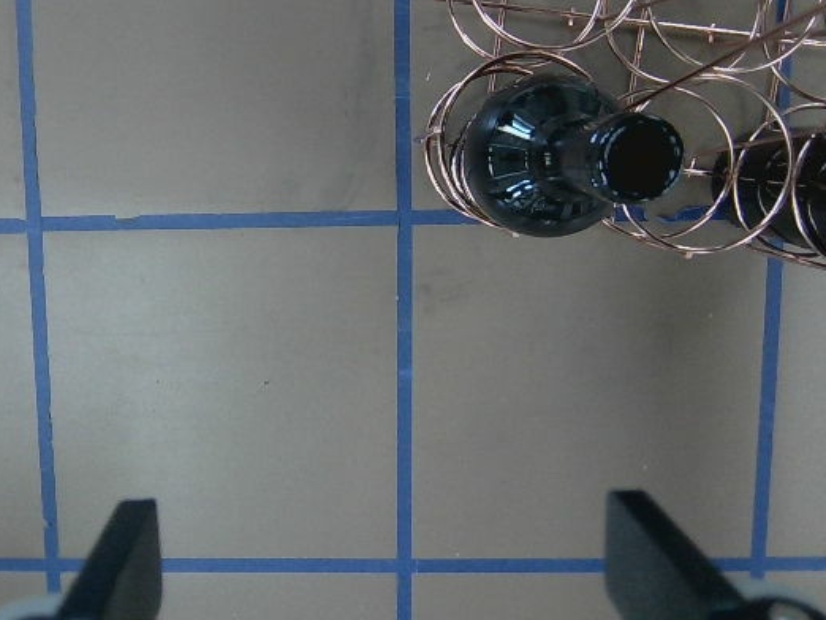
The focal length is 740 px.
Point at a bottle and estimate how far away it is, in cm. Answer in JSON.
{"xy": [553, 154], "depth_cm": 27.6}
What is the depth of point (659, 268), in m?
0.477
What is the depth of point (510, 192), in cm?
30.9
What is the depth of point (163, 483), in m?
0.504
